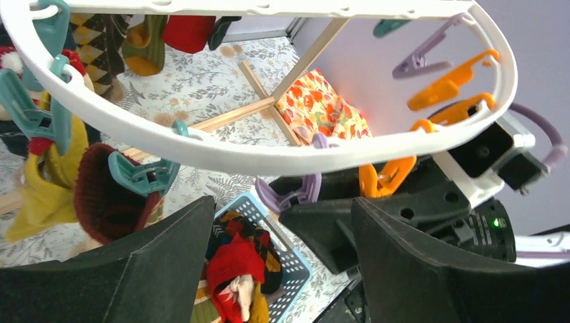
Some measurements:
### How far forward is the orange clip located at (442, 91), measured from the fingertips along where the gripper points (cm)? Format: JSON
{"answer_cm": 10.9}

### How far to go forward till I'm level with the lilac clip located at (277, 202) (cm)? Format: JSON
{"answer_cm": 1.4}

### Tell me if the orange clip located at (442, 91) is further right than the fingers. Format: JSON
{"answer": true}

